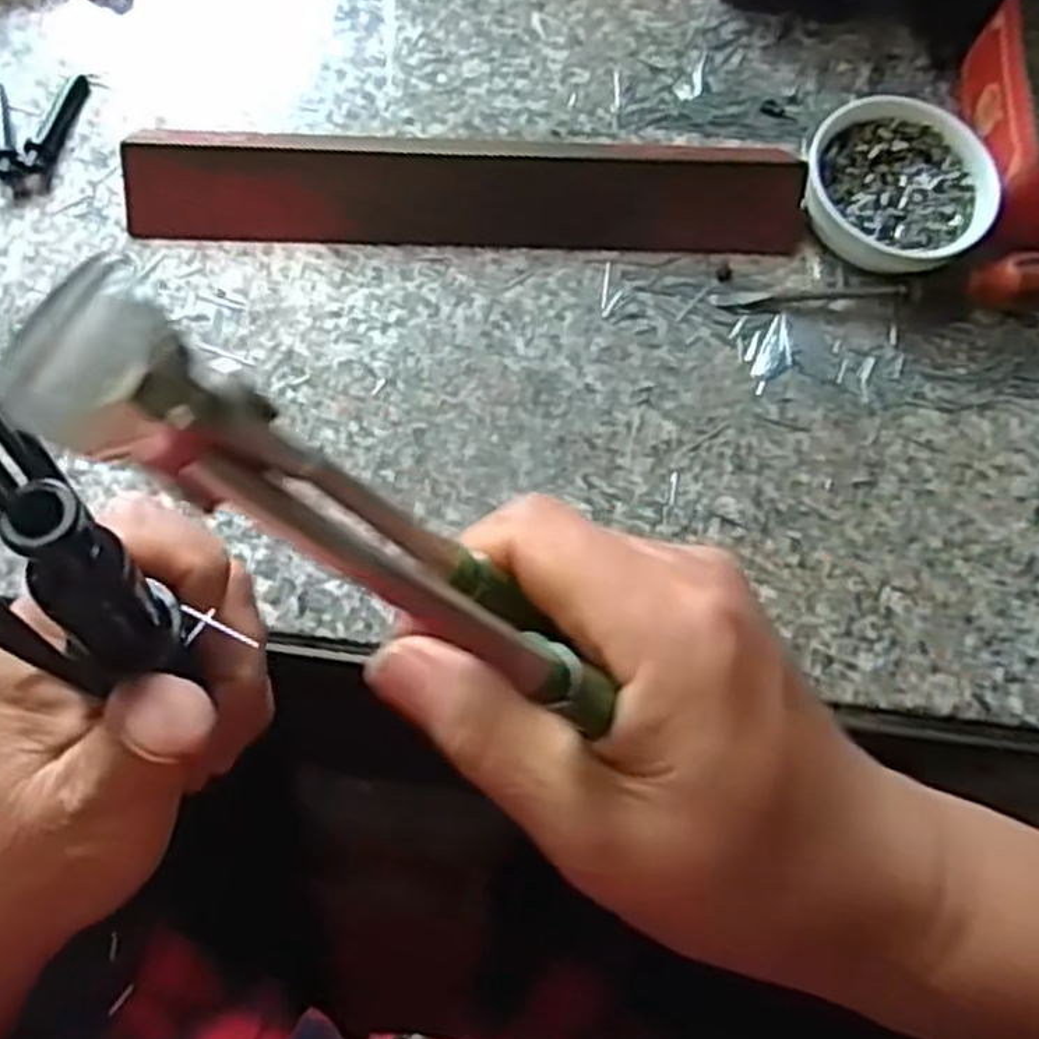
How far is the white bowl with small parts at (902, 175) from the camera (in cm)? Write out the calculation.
Edge pixels: (803, 186), (1002, 186)
True size ≈ 7.8 cm
Size in pixels = 1002 - 803 = 199 px
Focal length ≈ 1030 px
Depth = focal length × true size / size in pixels = 1030 × 7.8 / 199 = 40.4 cm
